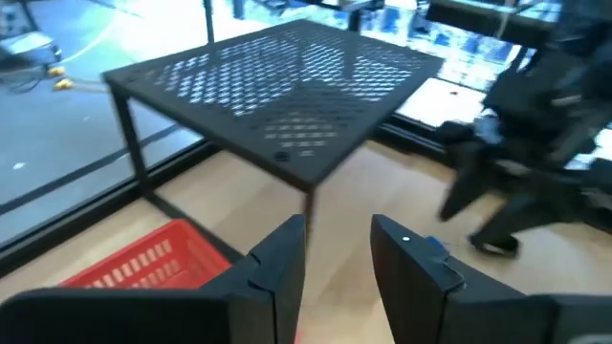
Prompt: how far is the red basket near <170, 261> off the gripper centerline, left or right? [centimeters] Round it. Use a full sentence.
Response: The sideways correction needed to align the end effector with the red basket near <170, 261> is 14 cm to the left.

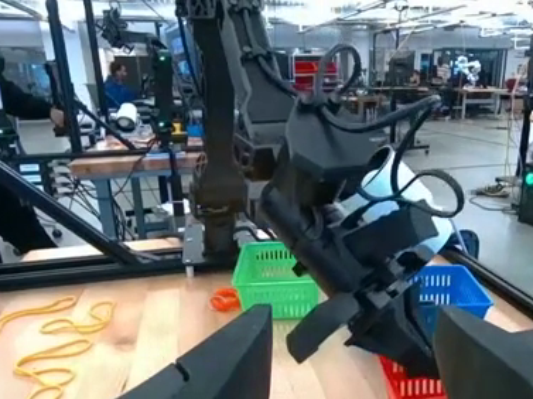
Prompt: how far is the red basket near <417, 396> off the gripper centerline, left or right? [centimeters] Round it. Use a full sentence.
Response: The sideways correction needed to align the end effector with the red basket near <417, 396> is 8 cm to the right.

